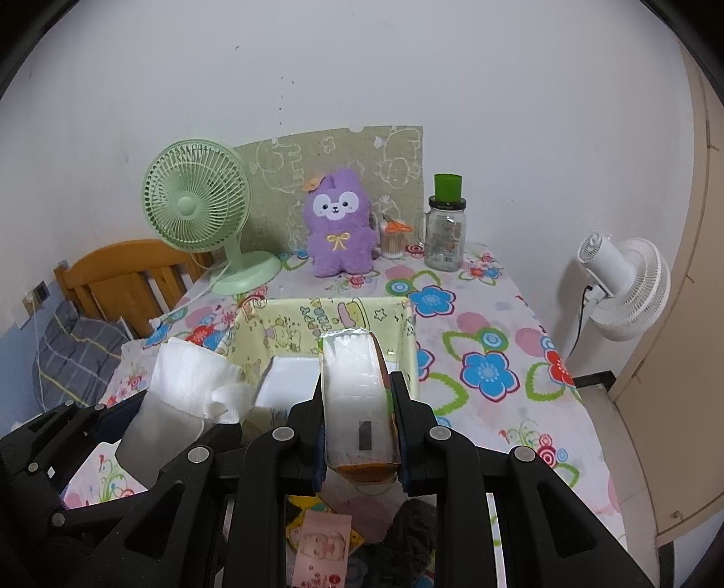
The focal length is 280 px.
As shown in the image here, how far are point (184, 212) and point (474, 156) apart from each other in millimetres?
590

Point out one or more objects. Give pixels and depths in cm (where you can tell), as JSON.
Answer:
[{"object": "pink packet", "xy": [321, 552]}, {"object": "white pack", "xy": [180, 388], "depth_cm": 10.9}, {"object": "yellow cartoon-print fabric box", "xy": [326, 316], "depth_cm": 31.9}, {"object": "white fan", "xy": [624, 284]}, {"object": "narrow tissue pack", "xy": [350, 370], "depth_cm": 9.8}]

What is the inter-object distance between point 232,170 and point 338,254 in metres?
0.25

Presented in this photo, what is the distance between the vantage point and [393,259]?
0.59m

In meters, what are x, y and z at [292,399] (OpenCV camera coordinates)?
(-0.080, 0.106, 0.312)

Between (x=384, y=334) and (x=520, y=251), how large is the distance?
1.756 feet

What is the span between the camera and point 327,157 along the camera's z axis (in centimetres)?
53.7

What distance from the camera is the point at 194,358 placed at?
117mm

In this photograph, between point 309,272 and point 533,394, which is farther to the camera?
point 309,272

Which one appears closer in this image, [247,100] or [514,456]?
[514,456]

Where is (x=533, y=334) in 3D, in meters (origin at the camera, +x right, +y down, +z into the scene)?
(0.267, 0.037, 0.368)

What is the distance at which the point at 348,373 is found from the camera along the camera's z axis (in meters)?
0.10

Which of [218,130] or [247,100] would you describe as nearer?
[247,100]

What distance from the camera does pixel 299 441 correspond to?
0.246 feet

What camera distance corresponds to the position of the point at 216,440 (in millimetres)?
100

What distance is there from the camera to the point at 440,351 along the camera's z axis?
0.36 m

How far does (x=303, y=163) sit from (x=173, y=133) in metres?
0.37

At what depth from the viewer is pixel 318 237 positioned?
524 millimetres
